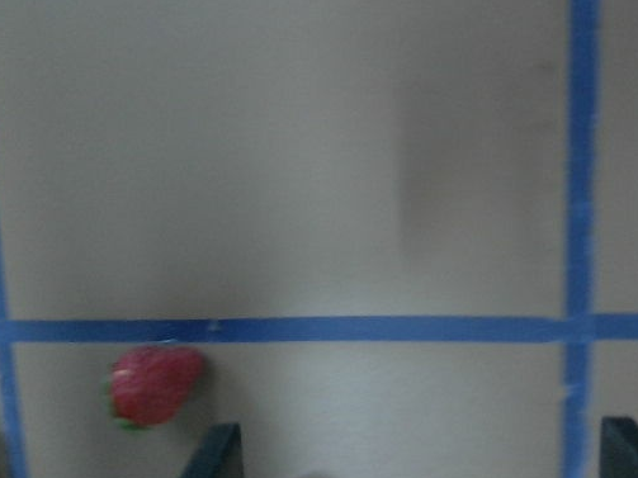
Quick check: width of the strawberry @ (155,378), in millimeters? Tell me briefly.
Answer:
The span of the strawberry @ (155,378) from edge to edge is 32 millimeters.
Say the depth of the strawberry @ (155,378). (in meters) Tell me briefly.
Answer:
The strawberry @ (155,378) lies at roughly 0.237 meters from the camera.
